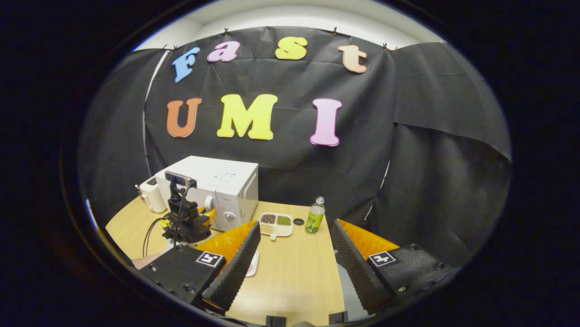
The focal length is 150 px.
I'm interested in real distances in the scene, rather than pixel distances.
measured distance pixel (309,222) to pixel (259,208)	313 millimeters
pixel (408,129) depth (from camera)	600 millimeters
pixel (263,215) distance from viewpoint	663 millimeters
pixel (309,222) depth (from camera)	538 millimeters
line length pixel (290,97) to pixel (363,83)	451 millimeters
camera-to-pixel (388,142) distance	739 millimeters
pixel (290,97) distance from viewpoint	719 millimeters
